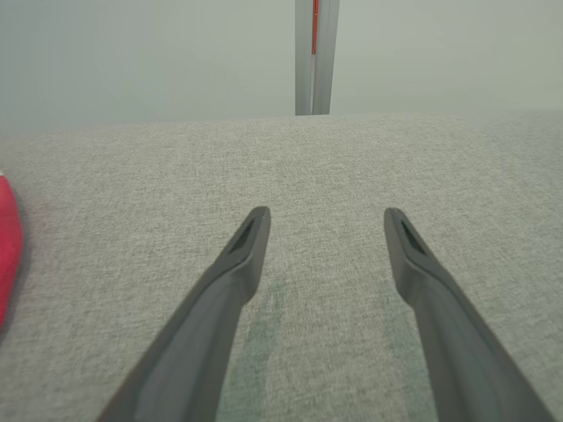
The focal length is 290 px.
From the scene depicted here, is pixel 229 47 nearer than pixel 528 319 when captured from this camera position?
No

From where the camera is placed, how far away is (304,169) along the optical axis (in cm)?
19.5

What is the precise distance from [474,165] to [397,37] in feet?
1.537

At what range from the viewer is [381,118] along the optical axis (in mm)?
277

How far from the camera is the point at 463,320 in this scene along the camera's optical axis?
58 mm

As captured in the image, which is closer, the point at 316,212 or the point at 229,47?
the point at 316,212

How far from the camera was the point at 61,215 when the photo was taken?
165 mm

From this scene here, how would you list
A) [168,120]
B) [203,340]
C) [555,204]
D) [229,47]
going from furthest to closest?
[168,120]
[229,47]
[555,204]
[203,340]

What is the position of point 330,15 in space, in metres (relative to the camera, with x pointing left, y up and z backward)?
(-0.088, 0.357, -0.497)

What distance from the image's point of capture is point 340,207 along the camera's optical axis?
161mm

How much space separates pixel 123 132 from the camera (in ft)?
0.863

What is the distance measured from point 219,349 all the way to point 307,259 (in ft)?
0.230

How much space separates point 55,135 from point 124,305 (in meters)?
0.221

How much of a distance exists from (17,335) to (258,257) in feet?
0.320

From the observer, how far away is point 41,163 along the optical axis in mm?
214

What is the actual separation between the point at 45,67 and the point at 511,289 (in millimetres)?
675

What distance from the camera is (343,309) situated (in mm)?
113

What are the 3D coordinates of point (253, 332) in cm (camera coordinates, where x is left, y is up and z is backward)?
(1.0, -4.5, -10.9)

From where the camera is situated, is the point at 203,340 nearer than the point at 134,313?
Yes

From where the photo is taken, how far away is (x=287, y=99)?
583mm

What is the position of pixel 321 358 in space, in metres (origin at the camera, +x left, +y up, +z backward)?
(-0.014, -0.052, -0.100)

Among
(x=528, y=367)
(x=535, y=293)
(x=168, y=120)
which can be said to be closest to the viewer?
(x=528, y=367)

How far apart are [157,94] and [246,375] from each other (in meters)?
0.563
